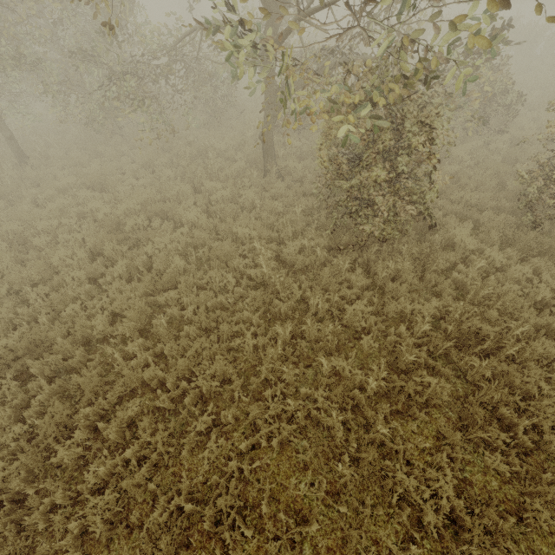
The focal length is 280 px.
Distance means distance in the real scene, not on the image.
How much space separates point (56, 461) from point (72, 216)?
6.91 metres

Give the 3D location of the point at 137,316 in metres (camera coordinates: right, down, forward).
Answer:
(-3.01, 0.83, 5.96)

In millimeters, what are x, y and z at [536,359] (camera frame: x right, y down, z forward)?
(5010, 1586, 5371)

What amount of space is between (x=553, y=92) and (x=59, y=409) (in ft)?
67.6

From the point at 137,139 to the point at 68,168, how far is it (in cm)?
432

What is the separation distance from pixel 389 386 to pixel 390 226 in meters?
3.27

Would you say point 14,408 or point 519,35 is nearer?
point 14,408

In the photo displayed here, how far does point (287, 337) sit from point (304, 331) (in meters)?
0.38

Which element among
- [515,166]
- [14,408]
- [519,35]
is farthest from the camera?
[519,35]

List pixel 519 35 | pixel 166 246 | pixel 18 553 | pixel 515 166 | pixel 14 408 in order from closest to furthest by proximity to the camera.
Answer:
pixel 18 553 → pixel 14 408 → pixel 166 246 → pixel 515 166 → pixel 519 35

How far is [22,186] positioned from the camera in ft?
32.4

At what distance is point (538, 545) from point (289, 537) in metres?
3.37

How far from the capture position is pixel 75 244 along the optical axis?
803cm

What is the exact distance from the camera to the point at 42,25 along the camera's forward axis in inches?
424

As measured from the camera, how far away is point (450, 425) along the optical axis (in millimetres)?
4500

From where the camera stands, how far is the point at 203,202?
8.95 m

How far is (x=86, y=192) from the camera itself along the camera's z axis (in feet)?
30.2

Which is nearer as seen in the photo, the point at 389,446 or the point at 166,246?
the point at 389,446

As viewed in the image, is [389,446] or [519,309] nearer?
[389,446]

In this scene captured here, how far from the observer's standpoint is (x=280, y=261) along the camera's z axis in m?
7.41

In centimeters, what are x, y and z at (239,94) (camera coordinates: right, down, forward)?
(-202, -977, 1486)

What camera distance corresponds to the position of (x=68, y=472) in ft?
15.0

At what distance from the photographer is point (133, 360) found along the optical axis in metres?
5.61
